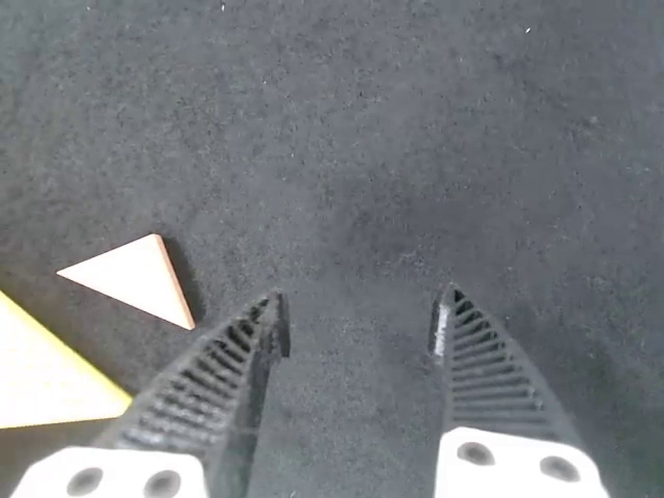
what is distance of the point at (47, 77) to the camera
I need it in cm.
Estimated at 17.1 cm.
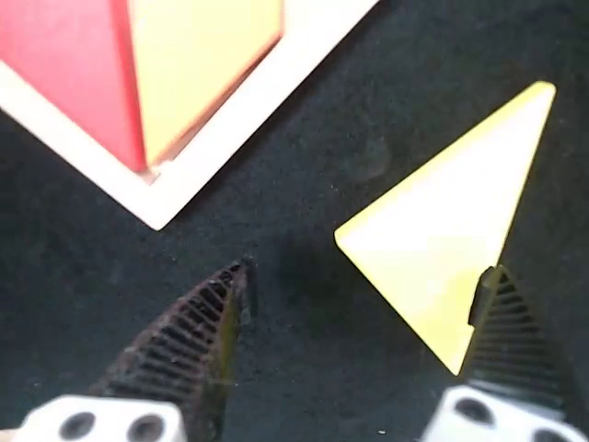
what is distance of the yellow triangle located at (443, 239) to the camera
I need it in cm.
Estimated at 13.0 cm.
